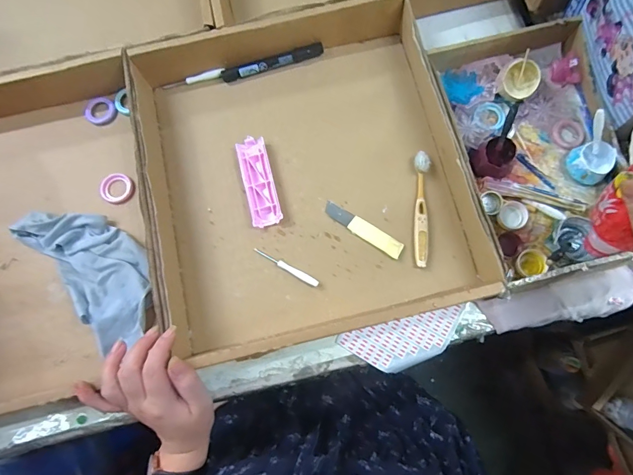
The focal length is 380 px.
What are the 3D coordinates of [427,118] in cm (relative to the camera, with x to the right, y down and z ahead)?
(14.1, -14.9, 47.4)

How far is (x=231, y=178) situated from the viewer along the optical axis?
474 millimetres

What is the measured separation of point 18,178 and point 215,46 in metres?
0.293

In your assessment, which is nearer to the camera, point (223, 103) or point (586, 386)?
point (223, 103)

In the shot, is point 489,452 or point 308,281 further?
point 489,452

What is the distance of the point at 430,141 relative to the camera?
0.465m

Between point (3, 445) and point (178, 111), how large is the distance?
0.422 meters

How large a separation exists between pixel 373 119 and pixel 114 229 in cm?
33.9

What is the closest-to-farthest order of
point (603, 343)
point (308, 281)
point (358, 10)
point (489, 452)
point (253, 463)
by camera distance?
point (253, 463) < point (308, 281) < point (358, 10) < point (603, 343) < point (489, 452)

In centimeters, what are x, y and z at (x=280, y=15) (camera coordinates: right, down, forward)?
(-4.2, -26.5, 46.8)

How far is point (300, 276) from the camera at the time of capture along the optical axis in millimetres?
430

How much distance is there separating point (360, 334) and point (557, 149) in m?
0.328

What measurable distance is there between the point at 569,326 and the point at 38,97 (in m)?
0.929

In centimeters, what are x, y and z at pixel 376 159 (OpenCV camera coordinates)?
(7.5, -9.6, 46.7)

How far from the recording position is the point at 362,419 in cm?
47.3

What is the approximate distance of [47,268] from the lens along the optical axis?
0.459 meters

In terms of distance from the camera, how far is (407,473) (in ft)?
1.005

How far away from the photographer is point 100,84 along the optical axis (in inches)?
19.82

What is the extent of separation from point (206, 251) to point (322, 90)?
0.820ft

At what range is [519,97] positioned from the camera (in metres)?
0.451

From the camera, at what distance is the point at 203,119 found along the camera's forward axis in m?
0.501

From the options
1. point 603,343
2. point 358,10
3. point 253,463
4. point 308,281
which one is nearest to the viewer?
point 253,463
